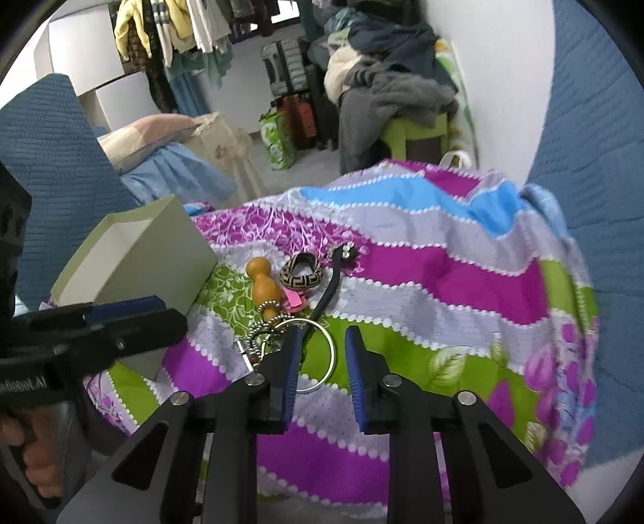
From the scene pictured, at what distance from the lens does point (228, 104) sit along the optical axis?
1.957 m

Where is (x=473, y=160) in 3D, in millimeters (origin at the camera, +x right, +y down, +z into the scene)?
(477, -336, 606)

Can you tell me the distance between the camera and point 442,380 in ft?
0.545

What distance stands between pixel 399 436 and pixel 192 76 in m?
2.822

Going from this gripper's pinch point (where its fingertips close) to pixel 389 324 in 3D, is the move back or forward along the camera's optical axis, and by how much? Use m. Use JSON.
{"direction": "forward", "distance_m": 0.069}

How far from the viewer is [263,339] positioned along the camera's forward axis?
0.733 ft

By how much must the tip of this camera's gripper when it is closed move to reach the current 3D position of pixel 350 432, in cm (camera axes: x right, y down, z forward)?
(2.2, 8.4, 2.4)

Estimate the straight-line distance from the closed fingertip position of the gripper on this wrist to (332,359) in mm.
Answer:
76

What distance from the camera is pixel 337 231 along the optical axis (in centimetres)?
29.1

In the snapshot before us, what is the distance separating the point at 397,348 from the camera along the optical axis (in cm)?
18.9

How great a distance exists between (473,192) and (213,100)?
8.681 feet

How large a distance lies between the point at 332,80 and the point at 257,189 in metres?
0.659

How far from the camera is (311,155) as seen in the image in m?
1.562

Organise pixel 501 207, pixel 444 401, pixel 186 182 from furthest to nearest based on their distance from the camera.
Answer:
pixel 186 182 > pixel 501 207 > pixel 444 401

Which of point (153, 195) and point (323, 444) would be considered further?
point (153, 195)

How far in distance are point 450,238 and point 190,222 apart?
0.985 ft

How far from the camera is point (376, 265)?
0.261 m

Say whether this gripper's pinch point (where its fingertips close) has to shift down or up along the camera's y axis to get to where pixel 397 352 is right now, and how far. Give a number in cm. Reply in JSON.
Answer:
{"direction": "down", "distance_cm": 3.1}

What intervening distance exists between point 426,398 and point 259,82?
248.7cm

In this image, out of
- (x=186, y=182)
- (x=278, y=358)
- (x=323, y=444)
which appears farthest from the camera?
(x=186, y=182)

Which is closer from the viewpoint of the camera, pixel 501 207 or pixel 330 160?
pixel 501 207

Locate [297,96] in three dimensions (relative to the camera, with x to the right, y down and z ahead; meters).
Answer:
(-0.146, -1.123, 1.325)

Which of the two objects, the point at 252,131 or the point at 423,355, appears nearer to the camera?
the point at 423,355

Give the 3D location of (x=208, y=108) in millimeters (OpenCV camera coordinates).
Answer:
(-1168, -1675, 1993)

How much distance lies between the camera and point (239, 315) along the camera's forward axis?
0.243 meters

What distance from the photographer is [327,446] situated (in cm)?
14.8

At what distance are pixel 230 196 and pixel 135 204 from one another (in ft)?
1.105
